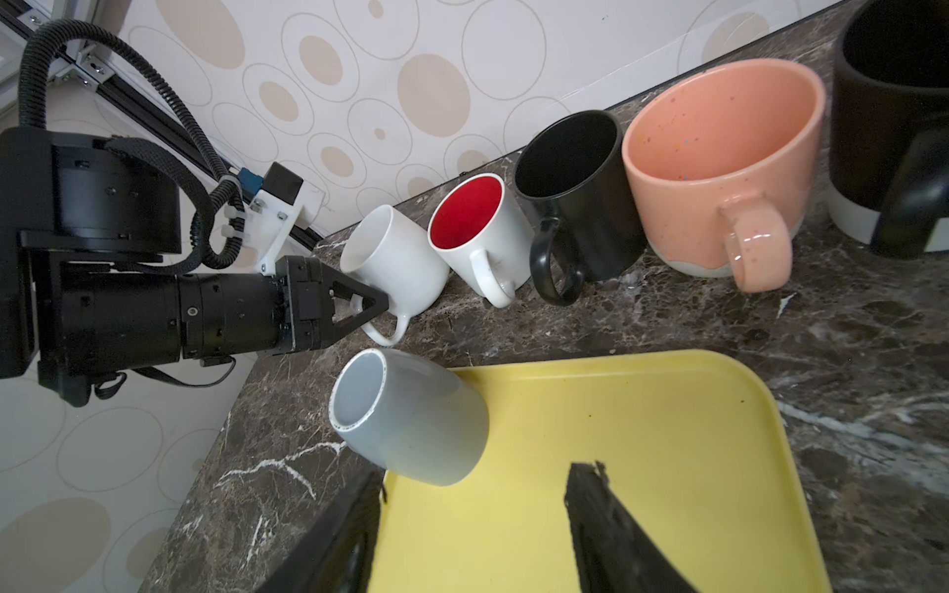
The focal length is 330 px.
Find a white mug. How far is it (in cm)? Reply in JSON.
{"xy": [396, 257], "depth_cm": 32.2}
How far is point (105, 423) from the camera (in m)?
0.47
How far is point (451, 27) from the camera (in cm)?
39.6
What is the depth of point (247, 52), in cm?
46.0
